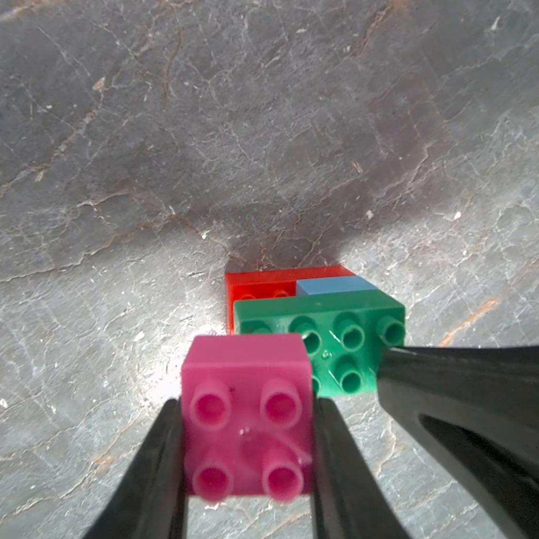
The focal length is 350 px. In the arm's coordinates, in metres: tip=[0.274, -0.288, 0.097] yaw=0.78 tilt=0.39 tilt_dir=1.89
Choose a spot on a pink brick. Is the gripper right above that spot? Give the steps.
Pink brick: at (246, 384)
Going straight down, the gripper lands at: (244, 425)
Error right in the image ≈ -0.002 m
Error up in the image ≈ 0.018 m
Image right, in the arm's axes = (cos(yaw), sin(yaw)) = (cos(0.78), sin(0.78)) = (0.711, 0.703)
Image up, in the arm's axes = (-sin(yaw), cos(yaw)) = (-0.703, 0.711)
Move = error right × image right + error up × image up = -0.002 × (0.711, 0.703) + 0.018 × (-0.703, 0.711) = (-0.014, 0.011) m
Target = tip + move = (0.274, -0.288) + (-0.014, 0.011) = (0.260, -0.277) m
Length of the move = √((-0.014)² + 0.011²) = 0.018 m
Lined up (within 0.02 m)? 0.018 < 0.02, so yes
